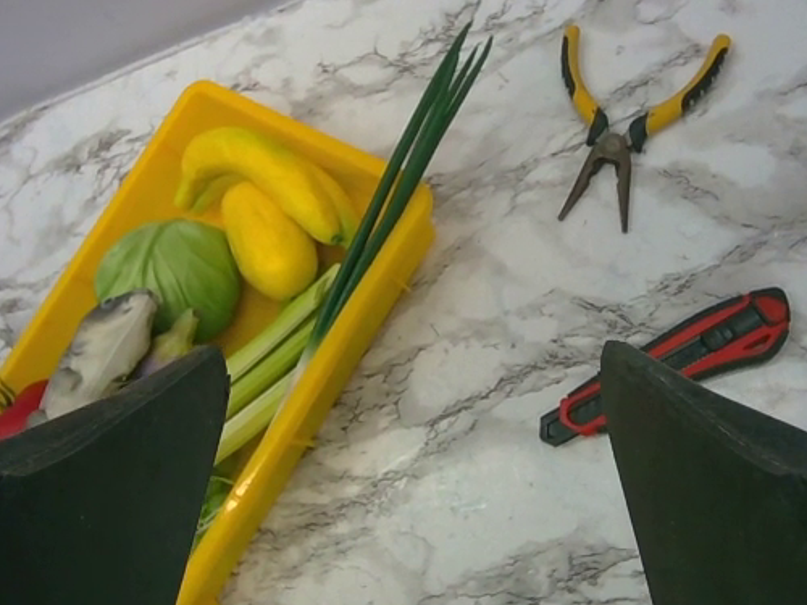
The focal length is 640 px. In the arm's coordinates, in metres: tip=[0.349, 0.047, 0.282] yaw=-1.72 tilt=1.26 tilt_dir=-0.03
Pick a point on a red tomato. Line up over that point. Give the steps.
Red tomato: pixel (7, 420)
Going straight down, the gripper lands at: (576, 456)
Error right in the image ~ -0.386 m
Error up in the image ~ 0.031 m
Image right, in the arm's axes = (cos(yaw), sin(yaw)) = (cos(-1.72), sin(-1.72)) = (-0.149, -0.989)
Image up, in the arm's axes = (-sin(yaw), cos(yaw)) = (0.989, -0.149)
Move = error right * image right + error up * image up = -0.386 * (-0.149, -0.989) + 0.031 * (0.989, -0.149) = (0.088, 0.377) m
New position = tip + move = (0.349, 0.047) + (0.088, 0.377) = (0.437, 0.424) m
Length of the move = sqrt(0.088**2 + 0.377**2) = 0.387 m
Lined up before moving (within 0.02 m)? 0.387 >= 0.02, so no
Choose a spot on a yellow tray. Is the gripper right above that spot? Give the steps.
Yellow tray: pixel (209, 105)
Going straight down, the gripper lands at: (576, 456)
Error right in the image ~ -0.255 m
Error up in the image ~ 0.271 m
Image right, in the arm's axes = (cos(yaw), sin(yaw)) = (cos(-1.72), sin(-1.72)) = (-0.149, -0.989)
Image up, in the arm's axes = (-sin(yaw), cos(yaw)) = (0.989, -0.149)
Move = error right * image right + error up * image up = -0.255 * (-0.149, -0.989) + 0.271 * (0.989, -0.149) = (0.306, 0.212) m
New position = tip + move = (0.349, 0.047) + (0.306, 0.212) = (0.655, 0.259) m
Length of the move = sqrt(0.306**2 + 0.212**2) = 0.372 m
Lined up (within 0.02 m)? 0.372 >= 0.02, so no
